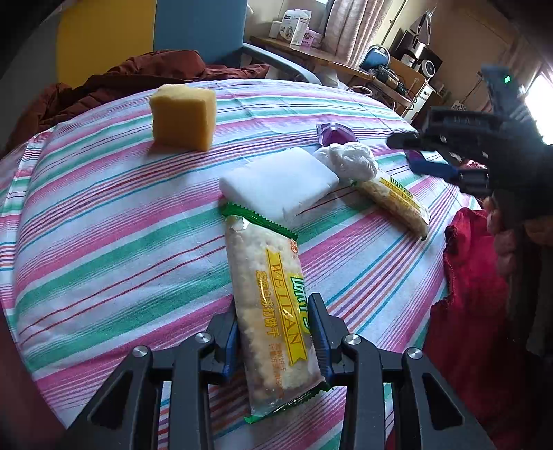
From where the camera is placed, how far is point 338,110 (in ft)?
1.101

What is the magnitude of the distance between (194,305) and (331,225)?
0.125 meters

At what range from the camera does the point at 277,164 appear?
16.3cm

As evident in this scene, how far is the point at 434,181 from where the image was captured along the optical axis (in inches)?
12.44

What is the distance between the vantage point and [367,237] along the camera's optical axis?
7.14 inches

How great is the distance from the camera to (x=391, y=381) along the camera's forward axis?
6.3 centimetres

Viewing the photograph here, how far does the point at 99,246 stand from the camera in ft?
0.371

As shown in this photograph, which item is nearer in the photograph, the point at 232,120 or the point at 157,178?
the point at 157,178

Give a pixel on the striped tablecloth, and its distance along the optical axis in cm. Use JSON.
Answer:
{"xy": [103, 221], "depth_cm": 12.3}

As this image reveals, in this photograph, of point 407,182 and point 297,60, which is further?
point 297,60

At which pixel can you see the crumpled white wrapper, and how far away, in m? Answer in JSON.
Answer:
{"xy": [352, 160], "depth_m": 0.187}

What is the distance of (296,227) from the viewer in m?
0.166

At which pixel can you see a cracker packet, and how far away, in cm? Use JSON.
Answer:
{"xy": [268, 297], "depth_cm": 10.1}

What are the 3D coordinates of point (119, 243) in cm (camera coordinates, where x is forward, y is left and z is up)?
(12.0, 10.9, 0.0)

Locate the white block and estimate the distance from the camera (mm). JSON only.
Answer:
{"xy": [280, 182], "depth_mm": 153}

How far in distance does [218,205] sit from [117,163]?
0.118 meters

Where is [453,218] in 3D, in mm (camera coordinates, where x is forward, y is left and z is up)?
(266, -302, 41)

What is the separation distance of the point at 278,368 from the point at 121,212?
0.152 m

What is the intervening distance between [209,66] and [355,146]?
0.524 meters

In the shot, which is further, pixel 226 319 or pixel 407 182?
pixel 407 182

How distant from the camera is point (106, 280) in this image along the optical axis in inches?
4.12
